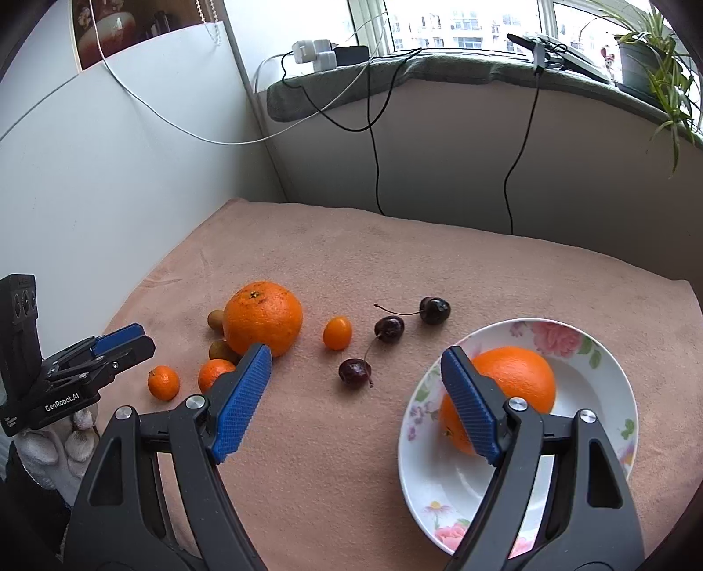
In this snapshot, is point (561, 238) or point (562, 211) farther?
point (561, 238)

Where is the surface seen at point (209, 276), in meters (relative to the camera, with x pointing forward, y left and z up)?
(0.345, 0.205, 0.002)

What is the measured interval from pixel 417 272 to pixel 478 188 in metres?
0.223

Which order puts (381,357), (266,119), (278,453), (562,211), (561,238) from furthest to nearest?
(266,119)
(561,238)
(562,211)
(381,357)
(278,453)

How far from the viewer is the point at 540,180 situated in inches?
12.63

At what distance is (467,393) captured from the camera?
8.5cm

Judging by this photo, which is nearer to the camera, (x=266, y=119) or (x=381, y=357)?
(x=381, y=357)

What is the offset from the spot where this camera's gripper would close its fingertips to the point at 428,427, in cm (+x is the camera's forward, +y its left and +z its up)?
(2.1, -4.7, -5.9)

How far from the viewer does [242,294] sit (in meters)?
0.226

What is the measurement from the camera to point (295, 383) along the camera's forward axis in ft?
0.712

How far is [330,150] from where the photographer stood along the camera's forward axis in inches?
18.70

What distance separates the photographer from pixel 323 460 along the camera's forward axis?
0.164 m

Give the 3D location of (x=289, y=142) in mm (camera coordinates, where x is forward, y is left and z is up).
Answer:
(504, 135, 283)

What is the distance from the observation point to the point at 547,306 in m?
0.209

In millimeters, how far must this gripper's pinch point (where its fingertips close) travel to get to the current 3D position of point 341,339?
98

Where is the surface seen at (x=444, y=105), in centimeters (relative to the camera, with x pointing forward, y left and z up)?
(32.1, -13.2, 25.2)

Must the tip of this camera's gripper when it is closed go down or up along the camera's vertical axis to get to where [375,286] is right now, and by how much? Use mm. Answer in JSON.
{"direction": "up", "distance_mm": 28}

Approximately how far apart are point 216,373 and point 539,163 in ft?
1.557

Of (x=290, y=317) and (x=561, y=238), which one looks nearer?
(x=290, y=317)

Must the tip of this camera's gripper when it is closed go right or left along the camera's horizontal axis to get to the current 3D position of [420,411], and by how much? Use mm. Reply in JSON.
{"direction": "right", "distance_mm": 41}

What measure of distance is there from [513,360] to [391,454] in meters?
0.105

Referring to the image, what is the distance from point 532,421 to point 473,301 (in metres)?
0.184

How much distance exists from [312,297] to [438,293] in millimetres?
127

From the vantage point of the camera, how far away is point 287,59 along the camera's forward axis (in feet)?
1.480

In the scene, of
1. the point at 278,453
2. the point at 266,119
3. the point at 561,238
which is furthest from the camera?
the point at 266,119

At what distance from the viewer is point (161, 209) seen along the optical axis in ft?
1.219

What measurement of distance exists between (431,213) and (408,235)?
0.582ft
